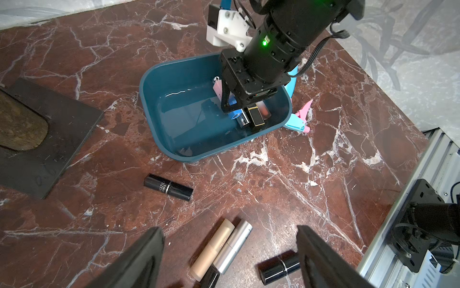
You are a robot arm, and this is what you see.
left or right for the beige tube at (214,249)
left

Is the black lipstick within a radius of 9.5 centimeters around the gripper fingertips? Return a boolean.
False

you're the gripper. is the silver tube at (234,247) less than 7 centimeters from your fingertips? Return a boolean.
False

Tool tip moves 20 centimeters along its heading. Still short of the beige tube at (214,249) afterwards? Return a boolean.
False

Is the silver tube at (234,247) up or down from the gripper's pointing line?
Down

